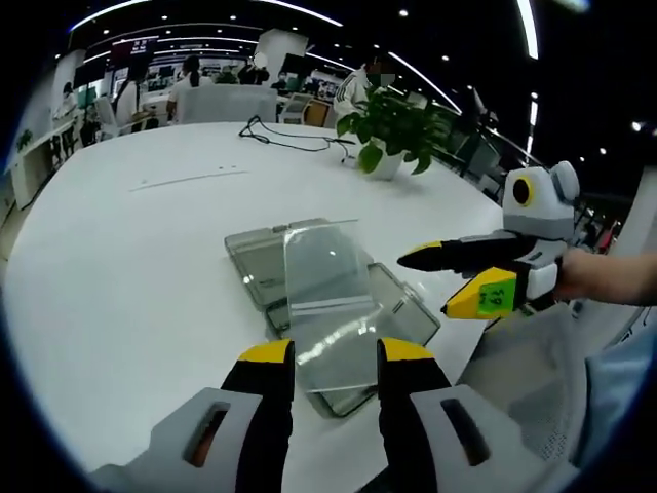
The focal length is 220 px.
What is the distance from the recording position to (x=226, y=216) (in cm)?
32.3

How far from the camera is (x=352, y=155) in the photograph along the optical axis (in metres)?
0.788

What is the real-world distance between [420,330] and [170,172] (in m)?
0.568

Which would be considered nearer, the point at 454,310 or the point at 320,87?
the point at 454,310

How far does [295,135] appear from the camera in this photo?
844mm

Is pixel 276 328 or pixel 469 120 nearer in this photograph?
pixel 276 328

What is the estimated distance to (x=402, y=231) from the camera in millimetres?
452

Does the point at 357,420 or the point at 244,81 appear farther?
the point at 244,81

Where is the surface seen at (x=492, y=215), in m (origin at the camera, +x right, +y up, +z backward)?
(0.879, 0.168, -0.961)

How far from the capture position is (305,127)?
3.387ft

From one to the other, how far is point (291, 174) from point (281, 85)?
12.151 ft

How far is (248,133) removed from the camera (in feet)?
2.368

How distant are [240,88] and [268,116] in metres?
0.231

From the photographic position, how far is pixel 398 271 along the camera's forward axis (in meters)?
0.344

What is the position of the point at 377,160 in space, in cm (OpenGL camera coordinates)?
(12.9, 25.2, -60.1)

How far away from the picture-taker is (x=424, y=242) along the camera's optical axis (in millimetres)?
445

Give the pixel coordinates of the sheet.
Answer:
(330, 297)

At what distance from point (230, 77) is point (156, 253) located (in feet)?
10.434
